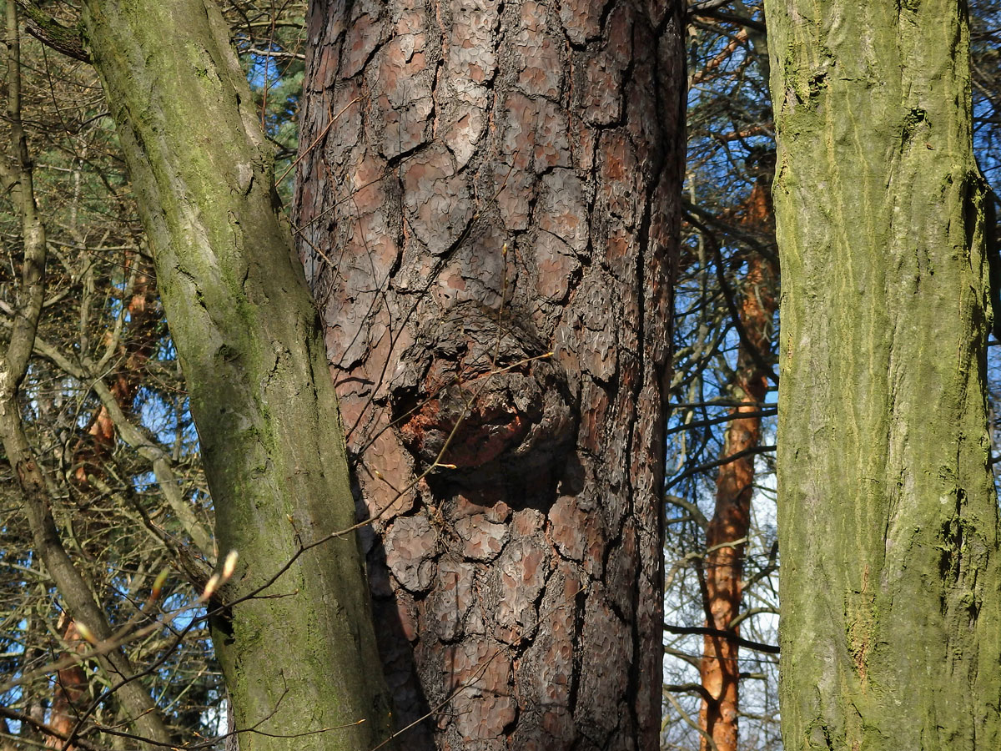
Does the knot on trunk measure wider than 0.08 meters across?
Yes.

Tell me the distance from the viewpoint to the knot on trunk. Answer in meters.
1.34 meters.

